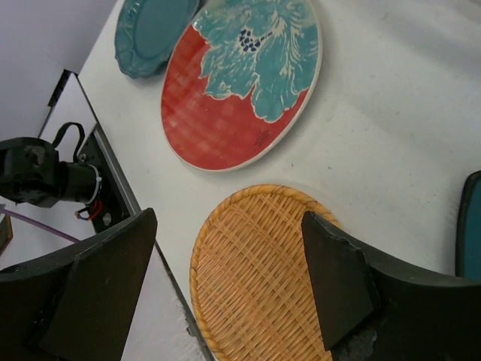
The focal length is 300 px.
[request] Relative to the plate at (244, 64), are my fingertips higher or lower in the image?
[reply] lower
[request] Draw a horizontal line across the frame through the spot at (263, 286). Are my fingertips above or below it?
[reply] above
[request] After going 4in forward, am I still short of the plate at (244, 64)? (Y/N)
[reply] Y
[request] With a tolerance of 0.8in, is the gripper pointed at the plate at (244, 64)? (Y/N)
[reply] N
